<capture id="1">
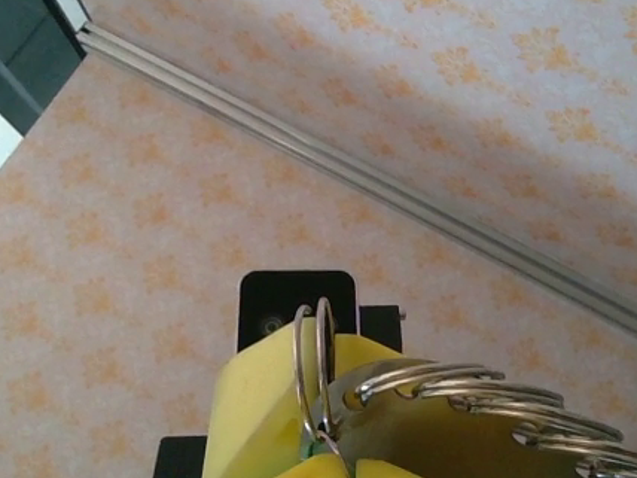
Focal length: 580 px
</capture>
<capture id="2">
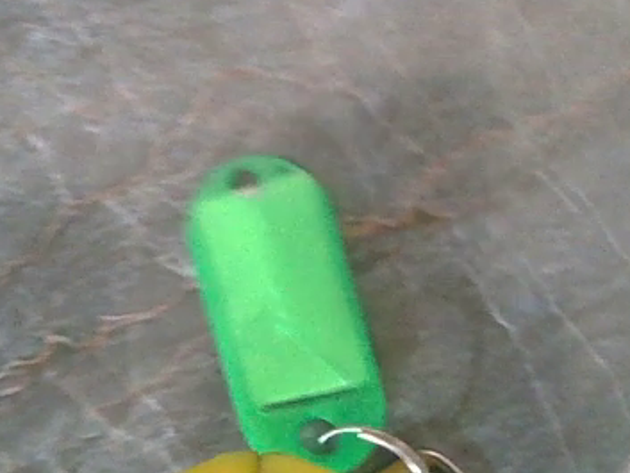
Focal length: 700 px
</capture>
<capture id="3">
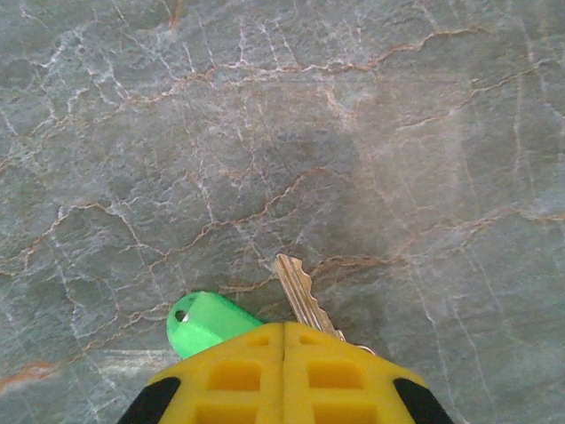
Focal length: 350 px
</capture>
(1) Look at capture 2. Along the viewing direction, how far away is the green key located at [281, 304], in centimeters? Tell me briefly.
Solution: Close to 9.7 cm.
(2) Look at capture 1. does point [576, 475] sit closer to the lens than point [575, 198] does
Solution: Yes
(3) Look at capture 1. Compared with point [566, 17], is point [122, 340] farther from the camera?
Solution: Yes
